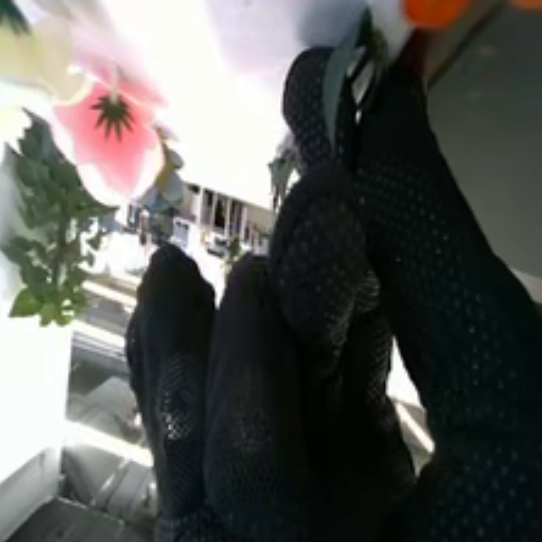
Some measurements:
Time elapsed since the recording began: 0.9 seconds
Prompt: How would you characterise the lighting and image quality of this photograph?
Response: Blurry, with overexposed bright areas.

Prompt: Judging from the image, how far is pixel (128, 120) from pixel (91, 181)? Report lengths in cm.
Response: roughly 2.5cm

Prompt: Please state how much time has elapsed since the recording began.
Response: 0.9 seconds

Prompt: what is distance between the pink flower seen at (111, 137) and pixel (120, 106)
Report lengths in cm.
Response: roughly 1.1cm

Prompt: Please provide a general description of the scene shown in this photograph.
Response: Several black, mesh-textured fingers fill the centre and right of the view, with green leaves near their tips. A pink flower and green foliage appear at the left, and an orange shape is partly visible at the top. The background contains very bright white areas and grey surfaces.

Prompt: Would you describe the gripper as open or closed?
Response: It appears mostly closed.

